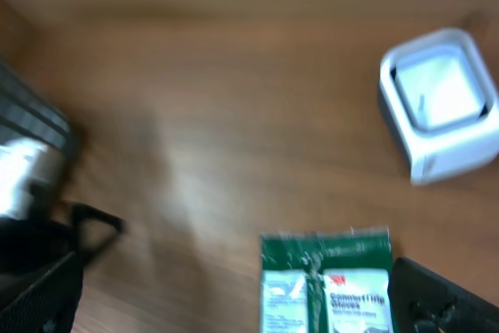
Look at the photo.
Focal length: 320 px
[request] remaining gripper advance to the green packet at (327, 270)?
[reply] Looks like 175 millimetres.
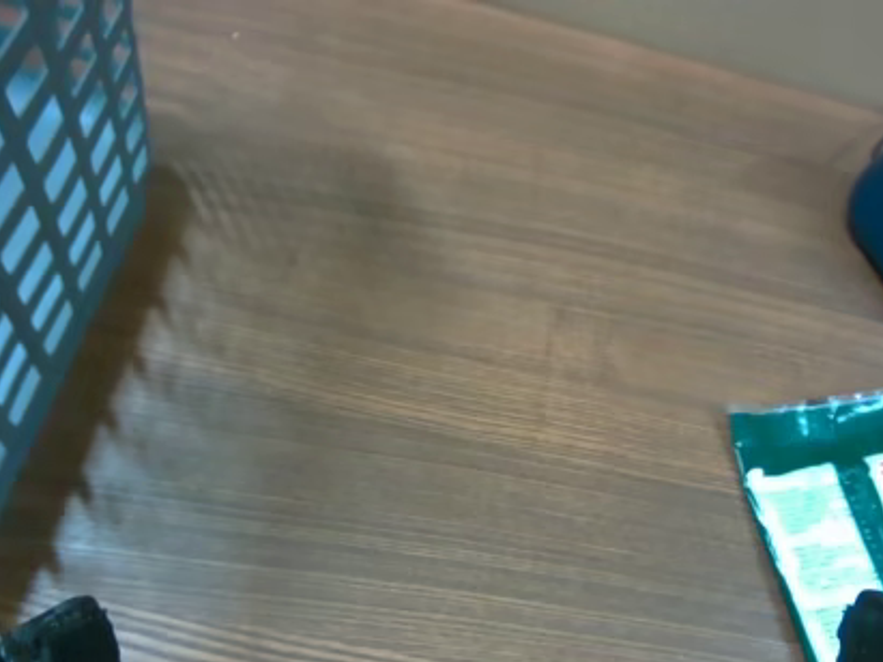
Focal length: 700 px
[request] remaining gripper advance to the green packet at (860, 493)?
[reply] Looks like 263 millimetres.
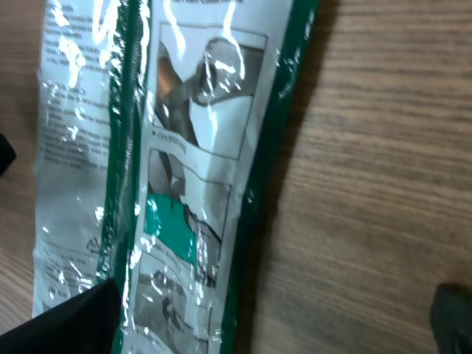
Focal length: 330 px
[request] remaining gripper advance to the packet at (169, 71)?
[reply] Looks like 51 millimetres.
